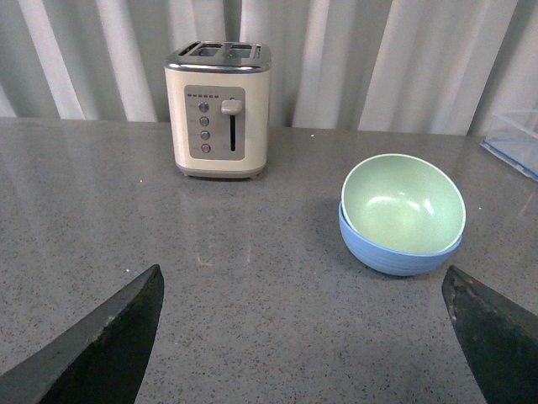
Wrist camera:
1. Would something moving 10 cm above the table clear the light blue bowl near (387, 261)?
Yes.
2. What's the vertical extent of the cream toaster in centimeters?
18 cm.
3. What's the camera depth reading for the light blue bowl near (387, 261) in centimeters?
34 cm.
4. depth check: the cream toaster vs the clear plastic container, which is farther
The clear plastic container.
